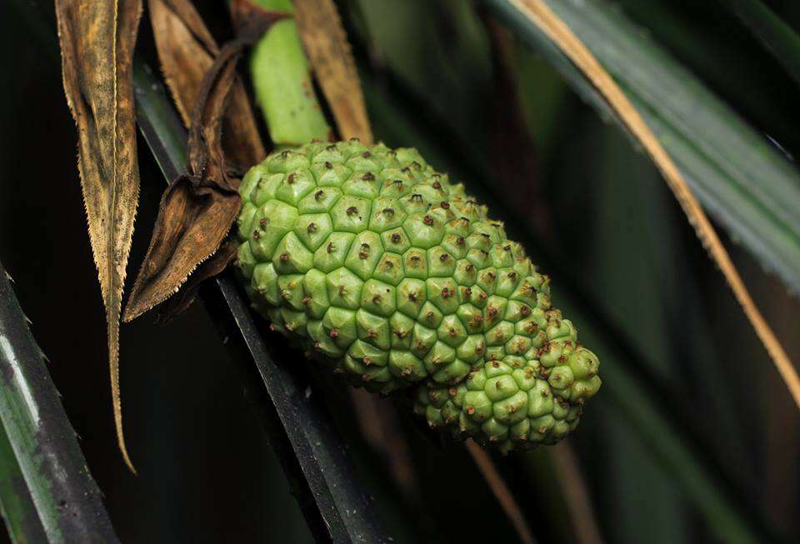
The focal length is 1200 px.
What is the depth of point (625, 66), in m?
0.348
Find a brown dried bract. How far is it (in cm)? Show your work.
Position in the image: (196, 189)
Endpoints: (136, 316), (266, 14)
Apparent size = sqrt((266 - 136)^2 + (316 - 14)^2) = 329 px
True size: about 8.1 cm
Distance from the camera = focal length * true size / apparent size = 1200 * 8.1 / 329 = 29.5 cm
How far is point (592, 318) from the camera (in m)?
0.378
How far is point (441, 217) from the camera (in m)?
0.293
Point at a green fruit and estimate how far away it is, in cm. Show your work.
Position in the image: (410, 290)
Endpoints: (247, 172), (577, 415)
Apparent size = sqrt((577 - 247)^2 + (415 - 172)^2) = 410 px
True size: about 9.9 cm
Distance from the camera = focal length * true size / apparent size = 1200 * 9.9 / 410 = 29.0 cm
